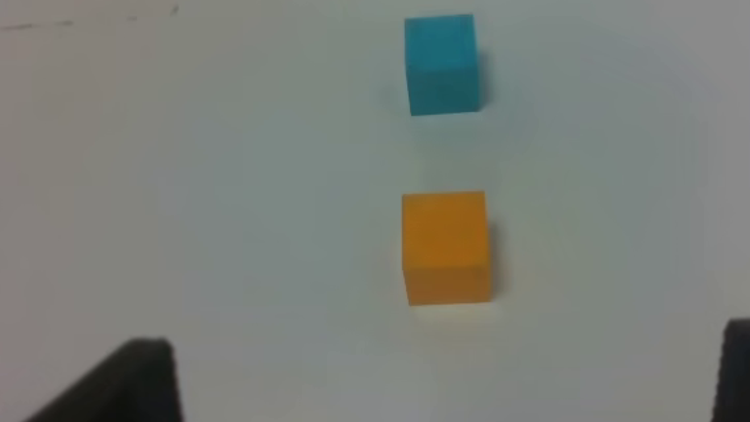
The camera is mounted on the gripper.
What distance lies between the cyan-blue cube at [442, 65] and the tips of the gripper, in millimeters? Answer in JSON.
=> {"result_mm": 325}
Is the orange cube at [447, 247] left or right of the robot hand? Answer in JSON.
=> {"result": "right"}
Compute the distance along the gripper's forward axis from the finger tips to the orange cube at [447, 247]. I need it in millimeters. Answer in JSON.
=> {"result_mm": 224}
